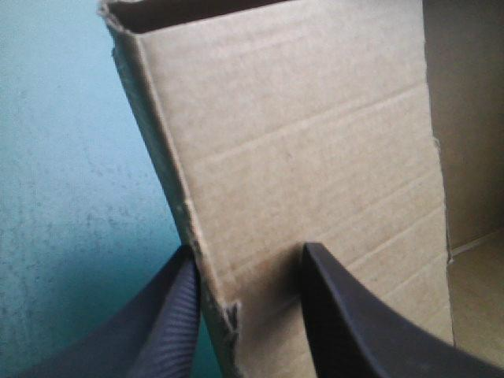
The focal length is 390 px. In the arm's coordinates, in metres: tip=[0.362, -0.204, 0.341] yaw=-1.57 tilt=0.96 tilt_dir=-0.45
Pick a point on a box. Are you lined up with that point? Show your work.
Box: at (283, 157)
Where the gripper would land if lowered vertically: (254, 271)
Gap right in the picture ≈ -0.003 m
Gap up in the picture ≈ 0.028 m
Picture right, in the arm's axes = (cos(yaw), sin(yaw)) = (cos(-1.57), sin(-1.57)) = (0.001, -1.000)
Picture up, in the arm's axes = (-sin(yaw), cos(yaw)) = (1.000, 0.001)
Move = gap right × picture right + gap up × picture up = -0.003 × (0.001, -1.000) + 0.028 × (1.000, 0.001) = (0.028, 0.003) m
Target = tip + move = (0.362, -0.204) + (0.028, 0.003) = (0.390, -0.201) m
Distance to move = √(0.028² + 0.003²) = 0.028 m
Lined up (within 0.02 m)? 0.028 ≥ 0.02, so no
